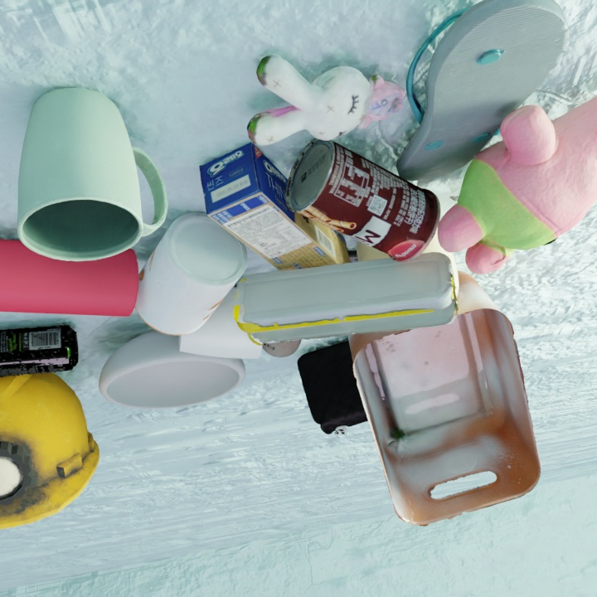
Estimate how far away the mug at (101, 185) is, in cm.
55.8
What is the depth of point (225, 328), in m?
0.830
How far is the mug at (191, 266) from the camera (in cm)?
74.0
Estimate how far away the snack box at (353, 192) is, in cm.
66.5
